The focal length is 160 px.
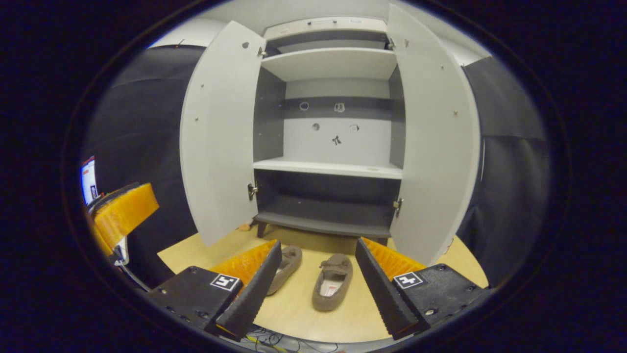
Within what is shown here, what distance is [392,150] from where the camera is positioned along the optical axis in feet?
1.91

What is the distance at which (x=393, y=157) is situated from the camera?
1.817 ft

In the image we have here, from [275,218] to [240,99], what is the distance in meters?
0.45

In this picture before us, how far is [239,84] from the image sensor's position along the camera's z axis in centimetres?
33.9

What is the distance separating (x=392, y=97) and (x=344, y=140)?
12.48 inches

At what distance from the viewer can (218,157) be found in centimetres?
34.3

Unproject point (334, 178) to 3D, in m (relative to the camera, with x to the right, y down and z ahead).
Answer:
(0.089, -0.008, 0.671)

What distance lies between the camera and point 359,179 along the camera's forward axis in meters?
0.64

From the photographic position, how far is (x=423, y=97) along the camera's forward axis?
21.7 cm

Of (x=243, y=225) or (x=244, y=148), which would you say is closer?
(x=244, y=148)

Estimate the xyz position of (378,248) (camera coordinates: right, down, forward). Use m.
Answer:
(0.058, 0.069, 0.120)

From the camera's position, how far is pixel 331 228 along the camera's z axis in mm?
445

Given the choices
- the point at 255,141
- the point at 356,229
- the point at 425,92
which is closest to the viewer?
the point at 425,92

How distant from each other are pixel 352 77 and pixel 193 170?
0.74 m

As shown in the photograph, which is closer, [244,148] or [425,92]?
[425,92]

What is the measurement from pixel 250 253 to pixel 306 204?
1.659ft

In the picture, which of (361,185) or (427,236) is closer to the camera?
(427,236)

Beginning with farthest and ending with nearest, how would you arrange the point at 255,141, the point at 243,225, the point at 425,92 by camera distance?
the point at 243,225 > the point at 255,141 > the point at 425,92

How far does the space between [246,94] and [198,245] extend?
0.65m

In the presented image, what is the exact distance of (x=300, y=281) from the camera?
13.71 inches

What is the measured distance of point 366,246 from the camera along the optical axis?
12.7 cm

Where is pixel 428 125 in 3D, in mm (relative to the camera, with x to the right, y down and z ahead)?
(221, -120, 223)

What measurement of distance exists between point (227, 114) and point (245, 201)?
1.001 feet
